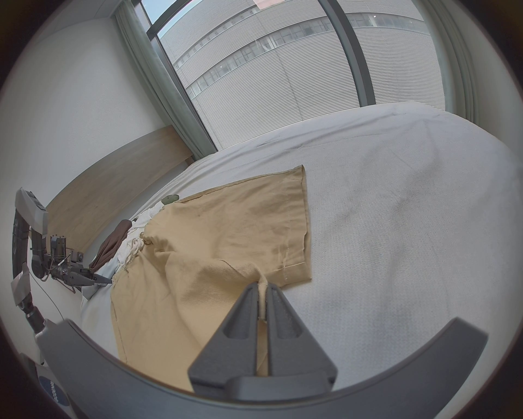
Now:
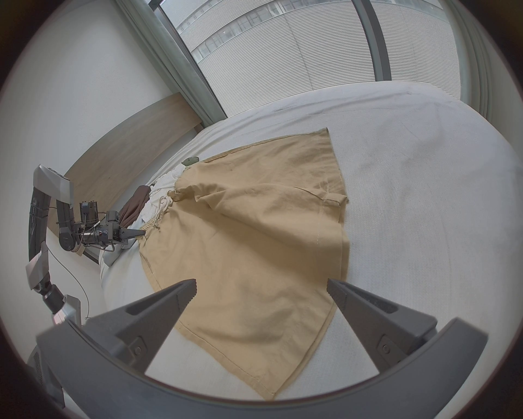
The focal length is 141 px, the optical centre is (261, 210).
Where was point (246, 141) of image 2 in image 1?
[222, 180]
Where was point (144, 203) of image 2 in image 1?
[122, 241]
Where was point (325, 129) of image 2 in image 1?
[300, 167]
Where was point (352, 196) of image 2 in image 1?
[318, 270]
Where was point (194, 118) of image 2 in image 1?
[185, 151]
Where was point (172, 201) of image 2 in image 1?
[143, 244]
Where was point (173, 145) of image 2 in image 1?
[163, 178]
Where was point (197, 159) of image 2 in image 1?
[176, 198]
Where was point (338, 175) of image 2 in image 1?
[302, 236]
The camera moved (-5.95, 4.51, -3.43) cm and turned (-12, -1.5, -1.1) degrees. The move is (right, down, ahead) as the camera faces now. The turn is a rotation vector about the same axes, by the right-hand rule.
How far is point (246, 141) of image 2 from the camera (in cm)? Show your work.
Match in image 1: (222, 180)
Lens distortion: small
With the camera's turn undone = (222, 180) rotated by (12, 1.5, 1.1) degrees = (224, 147)
Shift in x = 224 - 246 = -22 px
Pixels from centre = 224 - 261 = -37 px
Depth = (focal length * move right - pixels from centre * move ahead) / shift = (141 * (-5.95) - (-37) * (-3.43)) / (-22) = (-838.95 - 126.91) / (-22) = -965.86 / (-22) = 43.9 cm
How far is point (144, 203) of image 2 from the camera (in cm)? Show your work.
Match in image 1: (122, 241)
Lens distortion: too large to triangulate
Depth: about 44.2 cm
